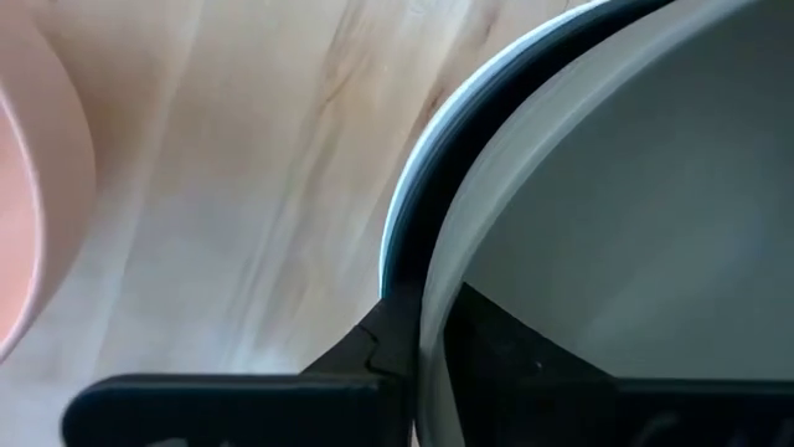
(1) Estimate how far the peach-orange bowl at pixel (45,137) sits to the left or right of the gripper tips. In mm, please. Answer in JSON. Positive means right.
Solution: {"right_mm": -96}
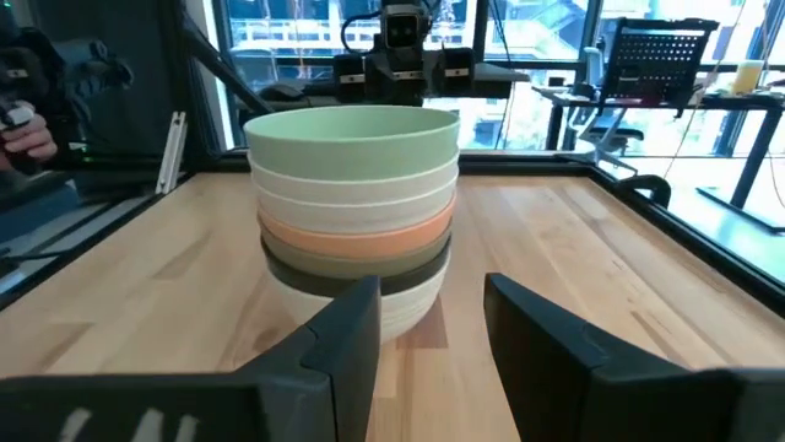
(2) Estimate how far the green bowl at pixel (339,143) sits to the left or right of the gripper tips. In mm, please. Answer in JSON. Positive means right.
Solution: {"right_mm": -43}
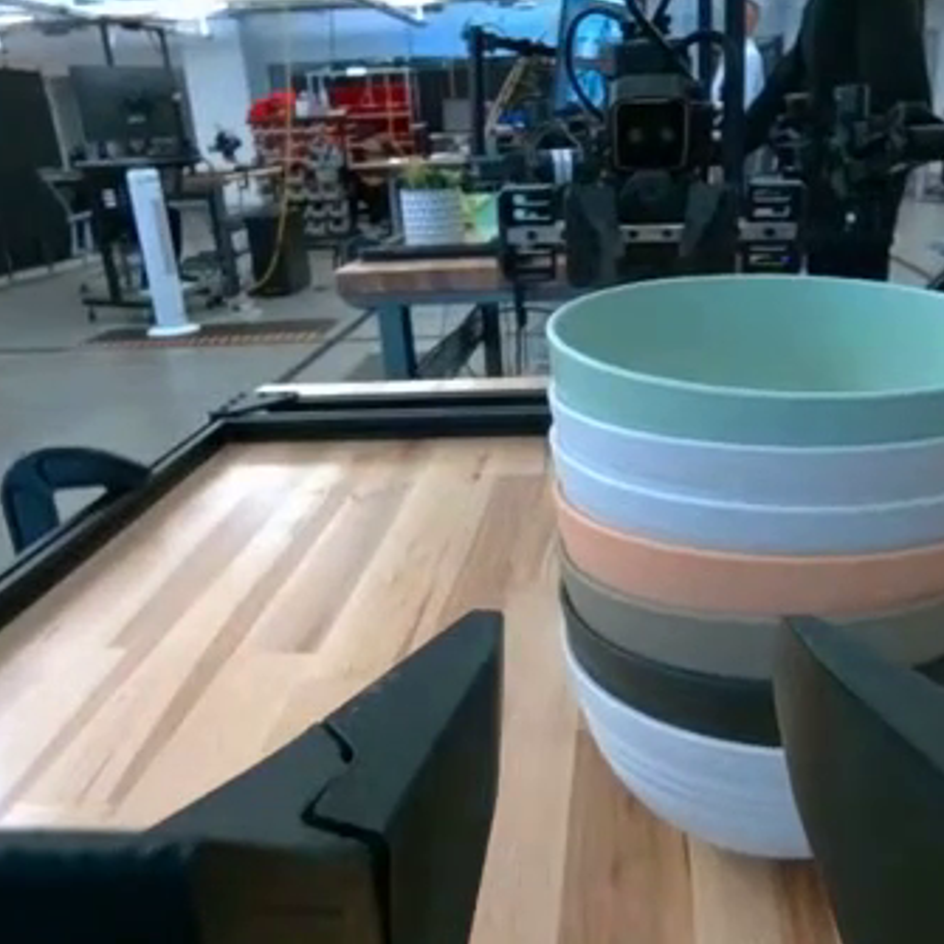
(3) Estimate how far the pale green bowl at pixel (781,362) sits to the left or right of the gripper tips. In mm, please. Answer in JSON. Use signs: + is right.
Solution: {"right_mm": 70}
